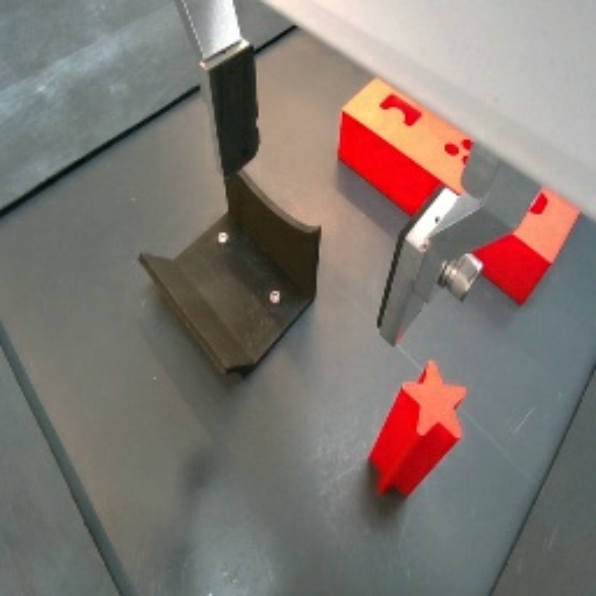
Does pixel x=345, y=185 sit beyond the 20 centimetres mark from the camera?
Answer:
yes
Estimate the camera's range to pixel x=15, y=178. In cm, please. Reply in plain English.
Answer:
Around 39.2 centimetres.
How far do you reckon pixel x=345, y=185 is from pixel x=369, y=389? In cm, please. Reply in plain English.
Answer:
roughly 18.6 centimetres
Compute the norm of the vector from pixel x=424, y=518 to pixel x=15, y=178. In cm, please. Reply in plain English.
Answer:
About 47.3 centimetres.
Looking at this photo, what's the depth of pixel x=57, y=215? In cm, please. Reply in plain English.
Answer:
39.0 centimetres, roughly.
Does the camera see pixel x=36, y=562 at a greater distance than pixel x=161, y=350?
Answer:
no
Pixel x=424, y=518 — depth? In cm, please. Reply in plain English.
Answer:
Roughly 26.3 centimetres from the viewpoint.
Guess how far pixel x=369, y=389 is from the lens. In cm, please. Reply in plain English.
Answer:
Roughly 30.6 centimetres from the viewpoint.
